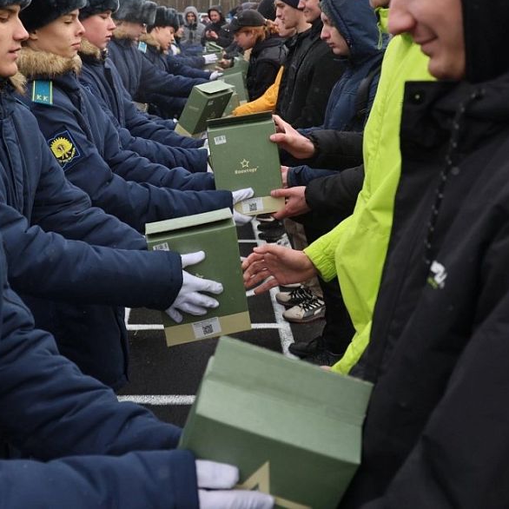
> depth from camera for the green box with star emblem at column 280, row 425
Report lengths in mm. Just the number.
1027
> Estimate the distance from the camera to the neon yellow jacket at column 374, row 199. Report lengths in mm. Just the number.
1542
> Give me the range from the camera to the navy blue winter jacket at column 62, row 237. Report lengths in mm. Just the number.
1916
> Compute the depth of point column 347, row 395 in camera coordinates. Report lengths in mm. Just the number.
1059
> What depth would a depth sensor at the camera report for point column 287, row 397 in mm? Just the number.
1055
